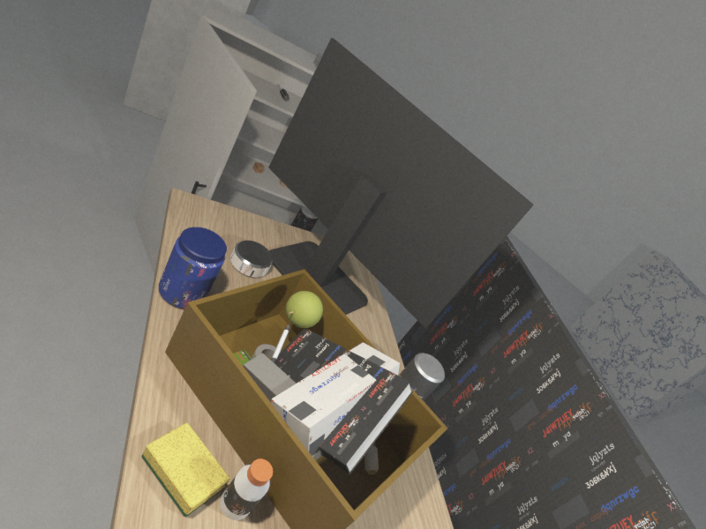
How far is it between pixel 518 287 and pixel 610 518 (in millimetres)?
540

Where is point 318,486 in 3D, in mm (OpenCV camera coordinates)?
(-45, 286, 645)

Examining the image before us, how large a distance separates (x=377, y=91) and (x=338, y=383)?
1.838 feet

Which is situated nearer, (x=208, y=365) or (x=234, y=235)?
(x=208, y=365)

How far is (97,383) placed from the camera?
1.383 meters

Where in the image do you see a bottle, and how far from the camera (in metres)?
(246, 489), 0.631 metres

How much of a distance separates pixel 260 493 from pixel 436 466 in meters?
0.838

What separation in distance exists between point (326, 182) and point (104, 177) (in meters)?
1.352

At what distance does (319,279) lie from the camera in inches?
43.64

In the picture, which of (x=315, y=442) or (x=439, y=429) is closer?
(x=315, y=442)

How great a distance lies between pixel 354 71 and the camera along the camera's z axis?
3.232ft

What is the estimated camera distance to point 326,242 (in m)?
1.076

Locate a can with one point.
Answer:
(251, 258)

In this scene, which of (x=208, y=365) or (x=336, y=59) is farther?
(x=336, y=59)

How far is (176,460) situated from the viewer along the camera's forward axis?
0.657m

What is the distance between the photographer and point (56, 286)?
1.541 metres

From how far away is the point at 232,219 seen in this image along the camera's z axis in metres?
1.160

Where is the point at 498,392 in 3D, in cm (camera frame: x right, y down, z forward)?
(35.8, 31.7, 123.5)

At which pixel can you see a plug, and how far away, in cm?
[371,460], 82.0 cm

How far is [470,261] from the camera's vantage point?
91.8 centimetres

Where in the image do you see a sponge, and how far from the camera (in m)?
(185, 468), 0.655 m
